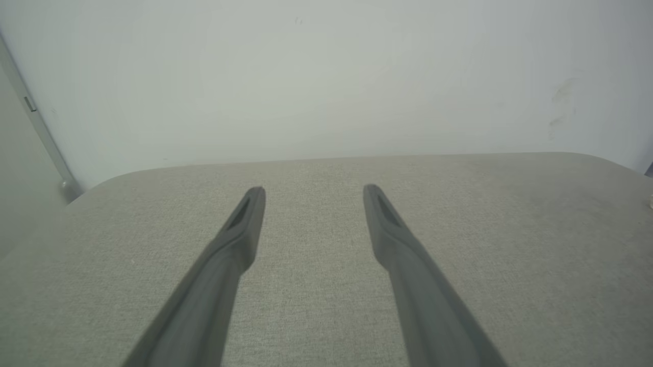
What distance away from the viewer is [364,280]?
0.810 ft

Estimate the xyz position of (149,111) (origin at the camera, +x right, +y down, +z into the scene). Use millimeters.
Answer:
(-442, -153, 618)

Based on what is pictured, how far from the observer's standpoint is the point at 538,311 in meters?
0.220

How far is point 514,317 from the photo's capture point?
21.7 cm

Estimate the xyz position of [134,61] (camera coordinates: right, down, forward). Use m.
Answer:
(-0.440, -0.255, 0.562)

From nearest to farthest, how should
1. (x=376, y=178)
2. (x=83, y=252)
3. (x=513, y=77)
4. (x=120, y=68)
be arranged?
(x=83, y=252) → (x=376, y=178) → (x=120, y=68) → (x=513, y=77)

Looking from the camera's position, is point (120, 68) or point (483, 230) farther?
point (120, 68)

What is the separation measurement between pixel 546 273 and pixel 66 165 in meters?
1.059

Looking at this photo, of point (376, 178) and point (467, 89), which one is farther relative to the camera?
point (467, 89)

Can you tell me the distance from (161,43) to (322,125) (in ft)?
1.351

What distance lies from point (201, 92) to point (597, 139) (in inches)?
47.67

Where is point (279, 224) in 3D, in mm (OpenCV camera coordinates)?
(-59, 66, 319)

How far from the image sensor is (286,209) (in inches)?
13.62

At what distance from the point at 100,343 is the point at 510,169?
607 millimetres

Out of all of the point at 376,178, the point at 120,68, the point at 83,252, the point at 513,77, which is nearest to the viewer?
the point at 83,252

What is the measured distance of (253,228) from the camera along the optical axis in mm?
85

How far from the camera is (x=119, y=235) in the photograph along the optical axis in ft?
1.012

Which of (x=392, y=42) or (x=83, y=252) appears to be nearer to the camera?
(x=83, y=252)

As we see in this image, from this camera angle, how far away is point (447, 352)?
0.049 meters

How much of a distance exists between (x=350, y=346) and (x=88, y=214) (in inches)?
16.04

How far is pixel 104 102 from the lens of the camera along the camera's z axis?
0.599 m

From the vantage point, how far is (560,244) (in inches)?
11.17

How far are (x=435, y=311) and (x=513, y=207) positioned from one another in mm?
375
